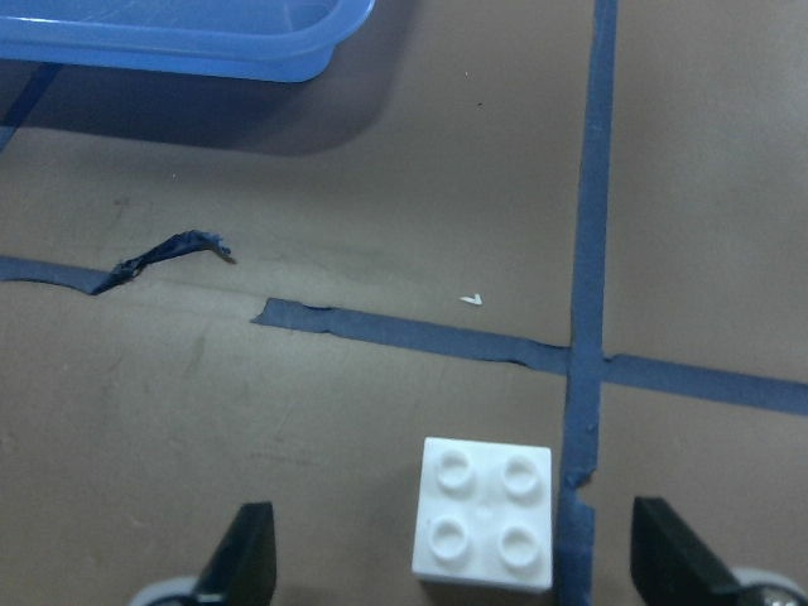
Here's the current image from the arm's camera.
Q1. Which way should I jog the tool to line it up with the blue tray at (282, 41), left or right?
1: left
2: right
A1. 1

Q2. How far does the TCP still need to travel forward to reach the level of the blue tray at (282, 41)?
1: 6 cm
2: 2 cm
3: 4 cm
A2. 1

